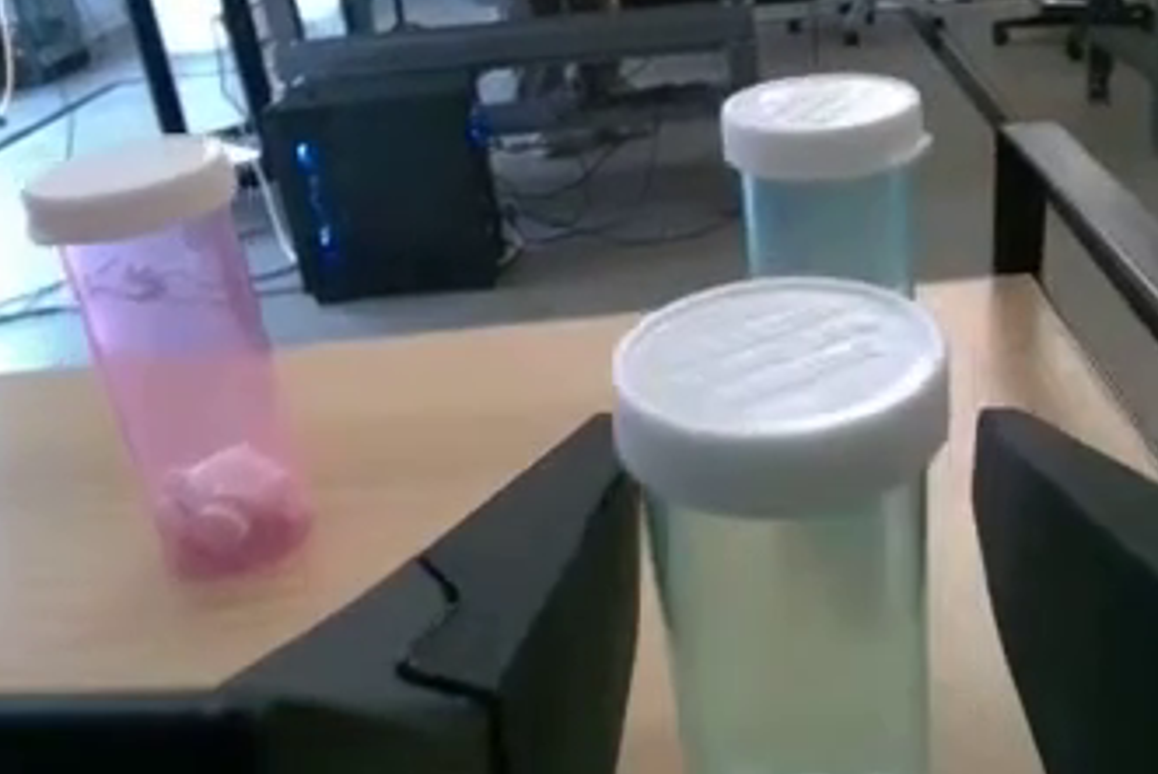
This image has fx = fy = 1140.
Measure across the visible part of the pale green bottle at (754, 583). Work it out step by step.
Physical size ≈ 2.3 cm
Endpoints: (655, 583), (925, 583)
Apparent size = 925 − 655 = 270 px
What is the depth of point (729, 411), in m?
0.087
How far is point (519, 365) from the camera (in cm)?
23.2
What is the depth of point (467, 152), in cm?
259.8
